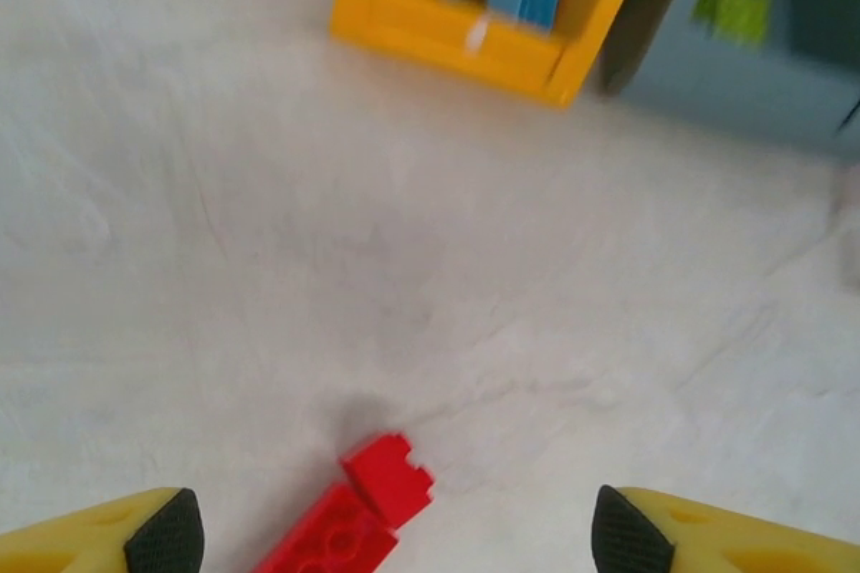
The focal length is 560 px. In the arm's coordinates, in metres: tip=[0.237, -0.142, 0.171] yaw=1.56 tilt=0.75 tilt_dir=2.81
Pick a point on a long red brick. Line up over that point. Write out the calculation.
Long red brick: at (318, 550)
Spot straight below the gripper: (293, 475)
Offset right in the picture ≈ 0.008 m
Offset up in the picture ≈ -0.027 m
Picture right, in the arm's axes = (cos(yaw), sin(yaw)) = (cos(1.56), sin(1.56)) = (0.011, 1.000)
Picture up, in the arm's axes = (-sin(yaw), cos(yaw)) = (-1.000, 0.011)
Move = offset right × picture right + offset up × picture up = 0.008 × (0.011, 1.000) + (-0.027) × (-1.000, 0.011) = (0.027, 0.008) m
Goal = tip + move = (0.237, -0.142) + (0.027, 0.008) = (0.264, -0.134) m
Distance to move = √(0.027² + 0.008²) = 0.028 m
Lined up before the move (within 0.02 m)? 0.028 ≥ 0.02, so no
